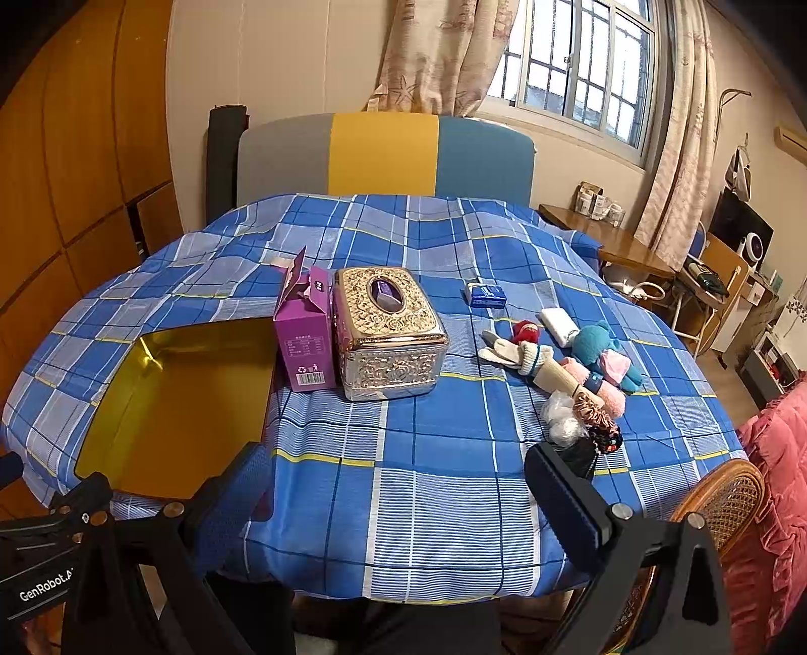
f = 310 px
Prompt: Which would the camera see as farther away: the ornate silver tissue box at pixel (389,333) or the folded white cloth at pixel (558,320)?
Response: The folded white cloth

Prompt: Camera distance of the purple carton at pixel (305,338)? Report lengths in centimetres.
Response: 34.0 centimetres

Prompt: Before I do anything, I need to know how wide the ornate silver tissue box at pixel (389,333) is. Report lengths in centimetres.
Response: 12.4 centimetres

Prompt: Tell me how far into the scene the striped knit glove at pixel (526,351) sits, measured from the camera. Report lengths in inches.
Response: 16.9 inches

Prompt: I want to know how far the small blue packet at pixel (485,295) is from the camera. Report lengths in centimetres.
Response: 56.5 centimetres

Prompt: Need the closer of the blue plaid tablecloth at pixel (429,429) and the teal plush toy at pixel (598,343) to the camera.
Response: The blue plaid tablecloth

